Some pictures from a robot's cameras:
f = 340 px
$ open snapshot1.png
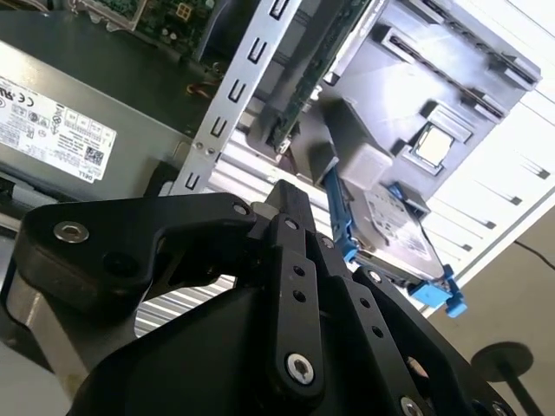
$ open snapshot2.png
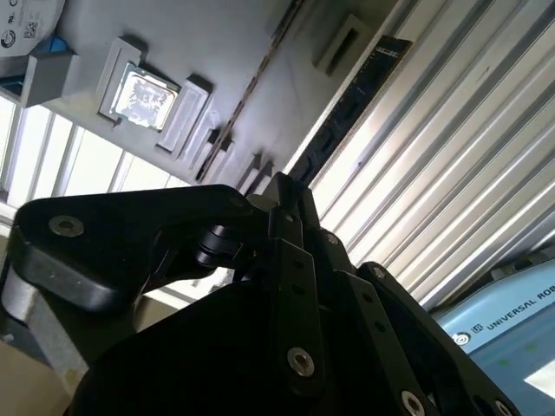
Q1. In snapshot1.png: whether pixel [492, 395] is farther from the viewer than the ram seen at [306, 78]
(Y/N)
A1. N.

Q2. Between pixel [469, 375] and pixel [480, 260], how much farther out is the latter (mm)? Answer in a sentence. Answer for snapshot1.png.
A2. How much farther pixel [480, 260] is than pixel [469, 375] from the camera: 363mm.

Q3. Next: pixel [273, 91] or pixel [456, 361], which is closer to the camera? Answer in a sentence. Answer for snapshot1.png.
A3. Depth-wise, of pixel [273, 91] and pixel [456, 361], the nearer is pixel [456, 361].

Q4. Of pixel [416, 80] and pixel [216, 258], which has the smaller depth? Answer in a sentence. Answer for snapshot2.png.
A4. Of pixel [416, 80] and pixel [216, 258], the camera is closer to pixel [216, 258].

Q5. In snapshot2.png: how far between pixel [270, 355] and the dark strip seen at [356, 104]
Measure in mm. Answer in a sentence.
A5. The distance from pixel [270, 355] to the dark strip seen at [356, 104] is 111mm.

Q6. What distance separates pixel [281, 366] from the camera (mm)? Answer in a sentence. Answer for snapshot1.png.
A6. Pixel [281, 366] is at a depth of 60mm.

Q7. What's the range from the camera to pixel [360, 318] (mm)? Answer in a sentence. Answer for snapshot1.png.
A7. From the lens, pixel [360, 318] is about 82mm away.

